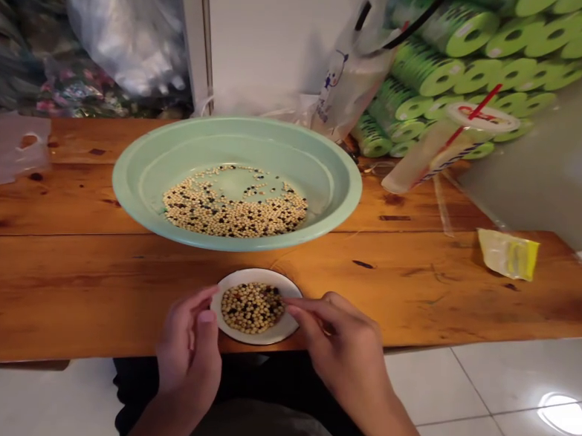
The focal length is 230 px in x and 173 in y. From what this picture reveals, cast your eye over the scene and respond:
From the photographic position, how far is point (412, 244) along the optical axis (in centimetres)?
45.0

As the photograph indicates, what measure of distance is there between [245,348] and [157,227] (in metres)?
0.226

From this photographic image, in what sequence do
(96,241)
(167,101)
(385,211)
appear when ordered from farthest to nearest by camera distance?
(167,101) > (385,211) > (96,241)

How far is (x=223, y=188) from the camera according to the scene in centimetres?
43.3

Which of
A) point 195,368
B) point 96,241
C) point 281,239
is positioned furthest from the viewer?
point 96,241

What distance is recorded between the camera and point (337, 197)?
1.257 feet

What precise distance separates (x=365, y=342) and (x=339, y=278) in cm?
18.0

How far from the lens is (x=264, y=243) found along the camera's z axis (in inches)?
10.37

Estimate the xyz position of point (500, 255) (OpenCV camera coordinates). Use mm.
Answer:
(333, 86, 469)

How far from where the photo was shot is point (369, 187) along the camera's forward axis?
526mm

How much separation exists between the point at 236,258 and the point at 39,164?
459 millimetres

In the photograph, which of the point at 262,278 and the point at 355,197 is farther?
the point at 355,197

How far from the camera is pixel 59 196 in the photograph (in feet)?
1.131

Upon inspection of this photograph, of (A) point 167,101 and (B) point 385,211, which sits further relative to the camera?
(A) point 167,101

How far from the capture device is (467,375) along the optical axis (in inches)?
29.79

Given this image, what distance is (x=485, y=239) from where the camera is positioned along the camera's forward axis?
48.9 cm

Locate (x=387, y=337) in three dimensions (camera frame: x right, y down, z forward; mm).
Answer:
(121, 206, 323)

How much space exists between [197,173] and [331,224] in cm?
30.0

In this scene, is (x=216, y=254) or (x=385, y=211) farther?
(x=385, y=211)

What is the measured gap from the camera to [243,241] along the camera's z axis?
258 mm

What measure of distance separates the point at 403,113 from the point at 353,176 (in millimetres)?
234

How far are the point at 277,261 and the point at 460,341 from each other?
0.885 feet

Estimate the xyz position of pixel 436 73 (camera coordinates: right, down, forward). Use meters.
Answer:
(0.203, -0.277, 0.428)
